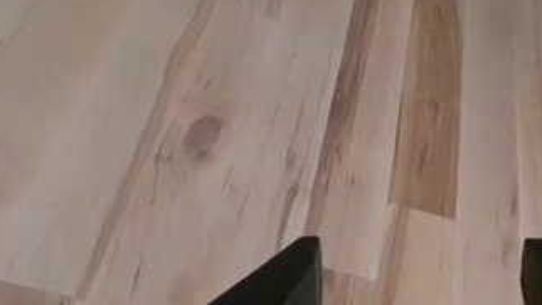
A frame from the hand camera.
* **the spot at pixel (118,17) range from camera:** 0.34 m
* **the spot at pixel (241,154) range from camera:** 0.31 m
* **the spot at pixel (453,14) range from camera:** 0.41 m
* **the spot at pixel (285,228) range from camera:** 0.29 m
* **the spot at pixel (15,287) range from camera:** 0.25 m
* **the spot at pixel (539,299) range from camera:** 0.09 m
